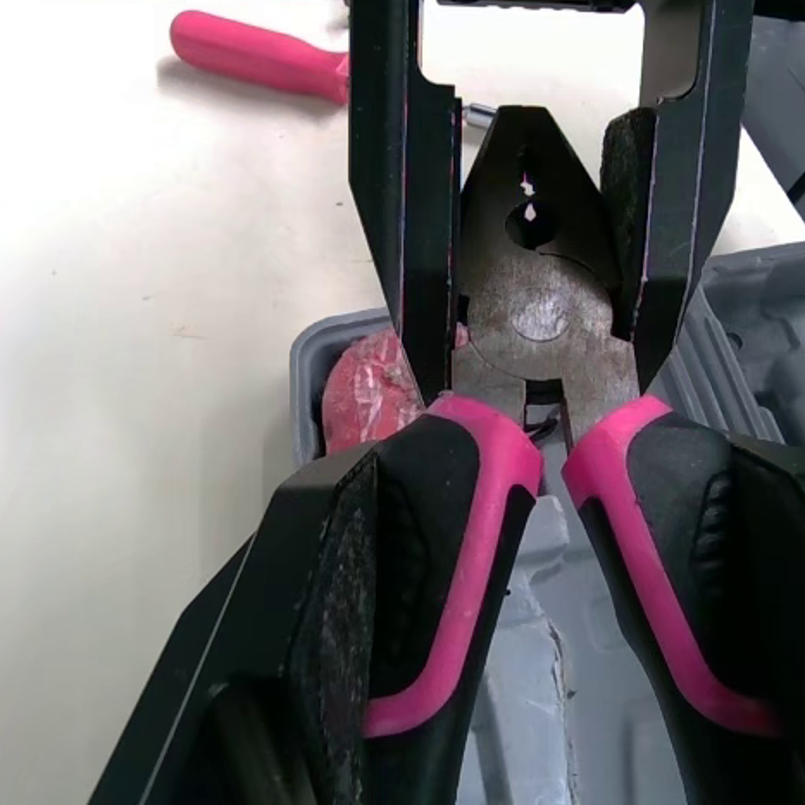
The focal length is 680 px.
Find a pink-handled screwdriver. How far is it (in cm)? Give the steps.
Pixel: (261, 56)
Edges: (253, 85), (268, 30)
Size in the image = sqrt((268 - 253)**2 + (85 - 30)**2) = 57 px
Real size ~ 2.3 cm
Depth = focal length * real size / size in the image = 680 * 2.3 / 57 = 27.4 cm
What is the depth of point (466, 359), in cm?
9.5
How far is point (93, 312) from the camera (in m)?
0.231
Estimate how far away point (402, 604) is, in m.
0.072
